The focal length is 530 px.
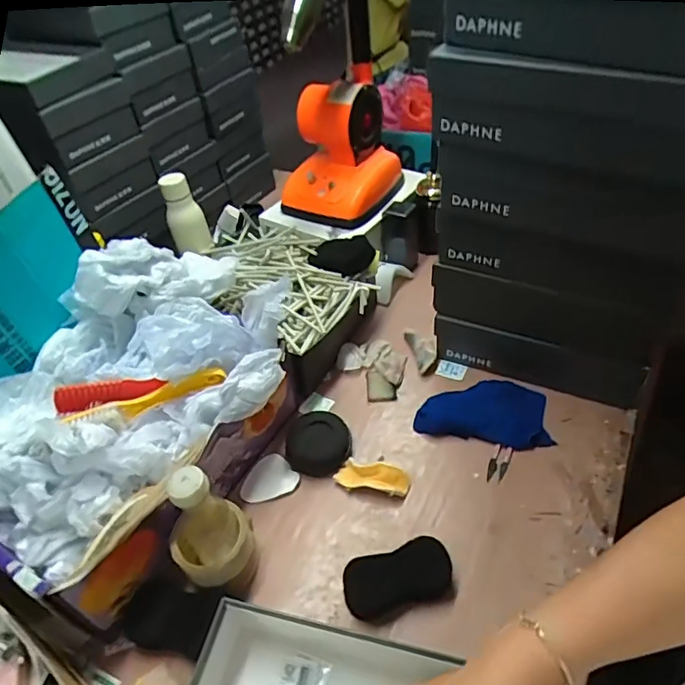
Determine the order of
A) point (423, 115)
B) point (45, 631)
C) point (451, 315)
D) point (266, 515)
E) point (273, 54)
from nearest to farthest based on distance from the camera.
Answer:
1. point (45, 631)
2. point (266, 515)
3. point (451, 315)
4. point (273, 54)
5. point (423, 115)

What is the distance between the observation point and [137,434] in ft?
2.052

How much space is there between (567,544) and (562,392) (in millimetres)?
236

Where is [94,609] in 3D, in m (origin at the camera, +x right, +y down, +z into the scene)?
(-0.270, 0.291, 0.576)

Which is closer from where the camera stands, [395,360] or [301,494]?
[301,494]

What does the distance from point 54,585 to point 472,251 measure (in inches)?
24.17

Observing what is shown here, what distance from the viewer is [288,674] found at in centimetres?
56.0

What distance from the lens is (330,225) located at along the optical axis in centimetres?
95.2

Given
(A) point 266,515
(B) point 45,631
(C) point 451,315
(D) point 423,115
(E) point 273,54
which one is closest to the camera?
(B) point 45,631

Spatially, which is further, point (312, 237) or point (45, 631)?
point (312, 237)

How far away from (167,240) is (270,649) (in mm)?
685

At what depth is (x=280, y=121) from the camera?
43.69 inches

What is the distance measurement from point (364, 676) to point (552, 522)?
29.0 centimetres

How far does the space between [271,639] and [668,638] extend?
40.1 centimetres

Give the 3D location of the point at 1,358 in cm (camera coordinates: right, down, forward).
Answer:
(-43.5, 2.0, 67.4)

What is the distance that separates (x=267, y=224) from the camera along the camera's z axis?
100.9 cm

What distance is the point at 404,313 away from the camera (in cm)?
98.3

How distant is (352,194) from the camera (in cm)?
97.2

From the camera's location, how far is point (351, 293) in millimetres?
837

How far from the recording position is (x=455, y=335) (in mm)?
820

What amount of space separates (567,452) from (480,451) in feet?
0.386

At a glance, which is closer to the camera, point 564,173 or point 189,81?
point 564,173

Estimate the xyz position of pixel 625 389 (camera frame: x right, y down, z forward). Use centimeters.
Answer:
(41.8, 6.9, 78.2)
